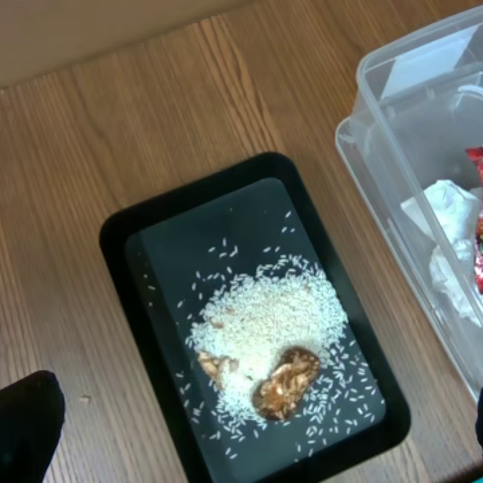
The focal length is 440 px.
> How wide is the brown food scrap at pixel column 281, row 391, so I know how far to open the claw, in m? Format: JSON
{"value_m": 0.03}
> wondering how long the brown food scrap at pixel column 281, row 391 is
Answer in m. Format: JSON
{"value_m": 0.07}
